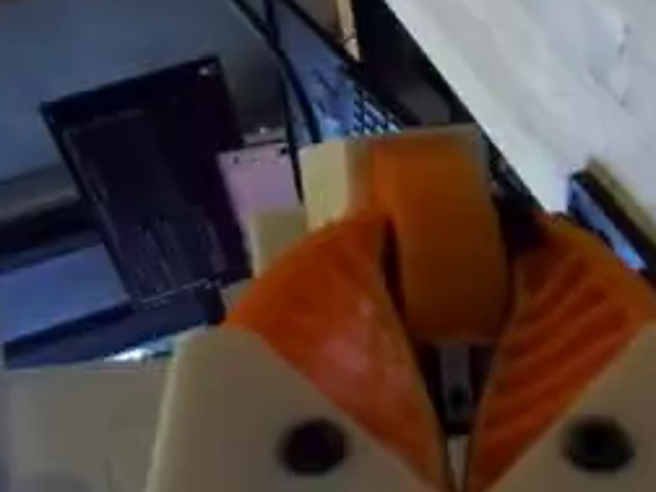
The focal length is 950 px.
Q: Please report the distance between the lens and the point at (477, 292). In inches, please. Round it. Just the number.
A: 7
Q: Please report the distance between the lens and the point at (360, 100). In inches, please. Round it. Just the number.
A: 39
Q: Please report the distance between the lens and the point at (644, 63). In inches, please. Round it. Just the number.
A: 16
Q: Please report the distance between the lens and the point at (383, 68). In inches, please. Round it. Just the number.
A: 40
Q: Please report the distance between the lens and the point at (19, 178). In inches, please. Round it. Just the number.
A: 145
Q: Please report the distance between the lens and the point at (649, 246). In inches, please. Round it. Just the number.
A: 18
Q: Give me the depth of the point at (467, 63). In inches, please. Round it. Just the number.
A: 26
